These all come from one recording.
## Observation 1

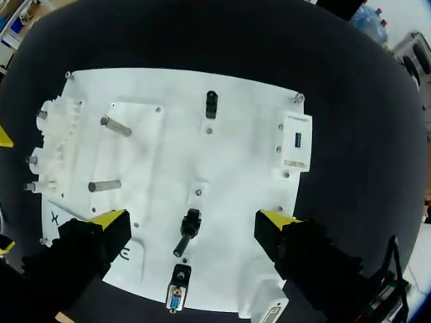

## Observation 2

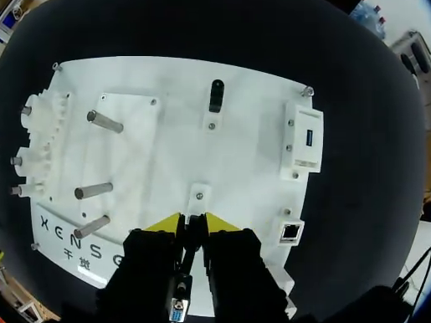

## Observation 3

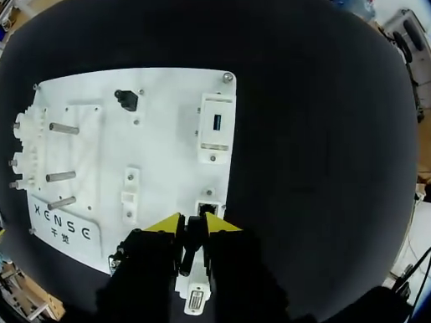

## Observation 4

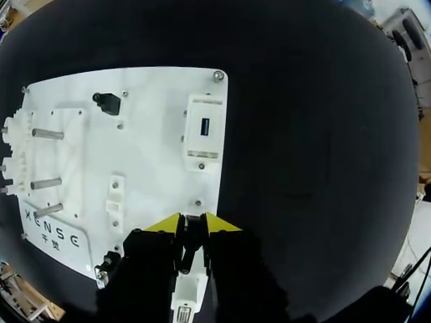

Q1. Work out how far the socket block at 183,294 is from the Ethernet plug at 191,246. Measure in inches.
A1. 2.2

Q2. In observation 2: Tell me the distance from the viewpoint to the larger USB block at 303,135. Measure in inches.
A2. 4.7

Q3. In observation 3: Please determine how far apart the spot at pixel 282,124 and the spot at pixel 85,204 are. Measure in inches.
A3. 9.0

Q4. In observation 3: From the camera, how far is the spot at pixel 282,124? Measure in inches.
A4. 6.6

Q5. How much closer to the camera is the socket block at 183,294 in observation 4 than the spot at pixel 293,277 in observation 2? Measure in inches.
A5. 1.5

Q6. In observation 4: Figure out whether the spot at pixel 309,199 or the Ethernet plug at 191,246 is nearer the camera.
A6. Ethernet plug at 191,246

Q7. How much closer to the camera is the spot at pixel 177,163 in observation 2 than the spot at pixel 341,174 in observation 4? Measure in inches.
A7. 1.0

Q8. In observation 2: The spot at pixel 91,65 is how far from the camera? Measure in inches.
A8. 5.1

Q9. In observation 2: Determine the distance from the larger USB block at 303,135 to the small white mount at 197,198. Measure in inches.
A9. 3.7

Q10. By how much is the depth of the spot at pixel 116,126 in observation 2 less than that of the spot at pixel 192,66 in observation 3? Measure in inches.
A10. 1.7

